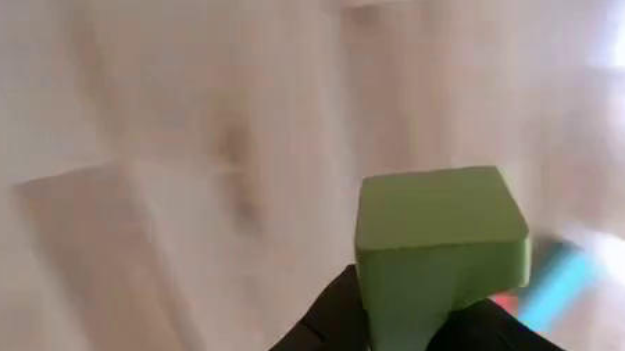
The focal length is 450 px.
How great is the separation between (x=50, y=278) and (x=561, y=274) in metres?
0.263

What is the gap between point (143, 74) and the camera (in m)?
0.182

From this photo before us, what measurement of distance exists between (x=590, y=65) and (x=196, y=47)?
21.4 centimetres

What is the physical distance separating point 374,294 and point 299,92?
13.7 cm

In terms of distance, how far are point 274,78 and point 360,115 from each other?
0.044m

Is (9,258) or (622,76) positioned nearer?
(9,258)

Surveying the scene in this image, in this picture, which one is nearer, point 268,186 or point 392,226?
point 392,226

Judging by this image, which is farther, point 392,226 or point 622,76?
point 622,76

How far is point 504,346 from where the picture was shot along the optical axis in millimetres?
62

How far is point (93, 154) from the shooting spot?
0.605 ft

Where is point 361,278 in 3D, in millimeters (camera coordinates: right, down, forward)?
(9, 18, 79)

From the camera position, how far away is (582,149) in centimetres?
26.3

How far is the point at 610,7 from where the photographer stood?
0.241m

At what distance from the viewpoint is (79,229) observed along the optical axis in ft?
0.622

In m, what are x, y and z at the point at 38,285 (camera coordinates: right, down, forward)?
(-0.112, 0.045, 0.190)

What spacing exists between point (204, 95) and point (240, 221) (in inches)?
2.27

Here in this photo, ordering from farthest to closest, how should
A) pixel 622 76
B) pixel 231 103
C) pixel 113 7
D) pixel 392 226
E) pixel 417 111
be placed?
pixel 622 76 > pixel 417 111 > pixel 231 103 > pixel 113 7 > pixel 392 226

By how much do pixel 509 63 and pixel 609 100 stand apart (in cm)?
8.2

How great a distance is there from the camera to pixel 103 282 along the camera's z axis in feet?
0.647

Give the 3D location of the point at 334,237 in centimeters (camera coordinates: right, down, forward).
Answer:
(1.1, 3.1, 22.5)

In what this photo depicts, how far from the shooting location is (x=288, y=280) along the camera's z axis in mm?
223

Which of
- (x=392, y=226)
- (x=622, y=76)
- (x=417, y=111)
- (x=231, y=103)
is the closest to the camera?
(x=392, y=226)

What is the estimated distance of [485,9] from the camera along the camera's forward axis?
219 millimetres
